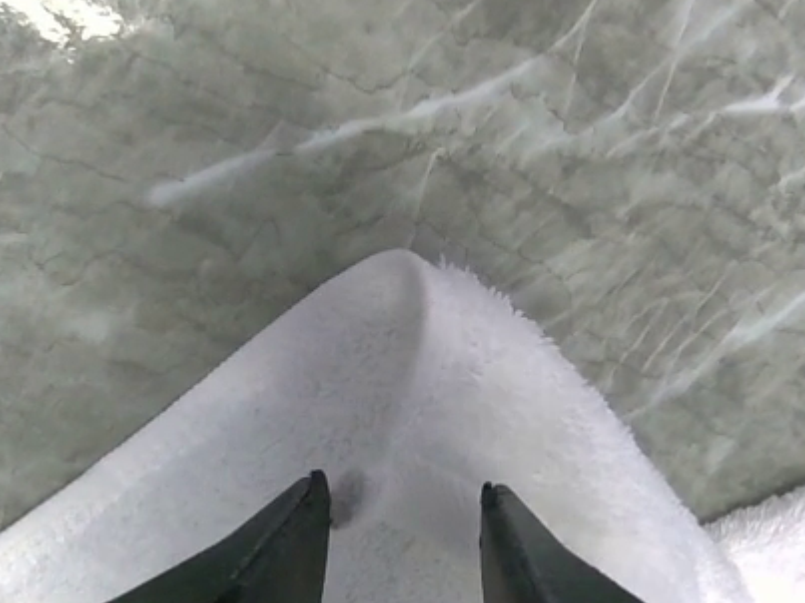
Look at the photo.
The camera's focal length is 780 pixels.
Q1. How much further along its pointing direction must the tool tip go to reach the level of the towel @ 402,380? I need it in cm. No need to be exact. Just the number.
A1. 3

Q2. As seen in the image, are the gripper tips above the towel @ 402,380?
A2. no

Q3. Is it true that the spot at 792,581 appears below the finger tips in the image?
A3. yes

